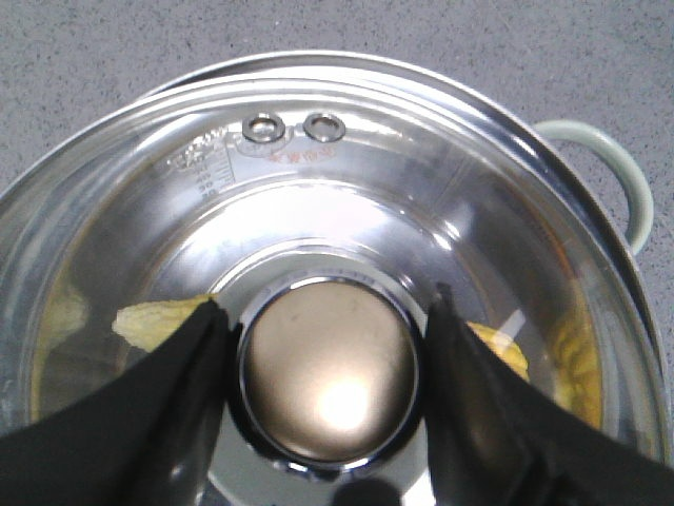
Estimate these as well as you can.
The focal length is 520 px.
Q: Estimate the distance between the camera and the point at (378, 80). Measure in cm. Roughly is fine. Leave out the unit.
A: 20
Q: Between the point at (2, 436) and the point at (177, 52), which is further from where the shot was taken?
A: point at (177, 52)
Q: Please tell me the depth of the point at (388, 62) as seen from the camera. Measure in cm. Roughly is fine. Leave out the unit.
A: 20
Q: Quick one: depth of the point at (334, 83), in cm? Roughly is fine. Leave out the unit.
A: 20
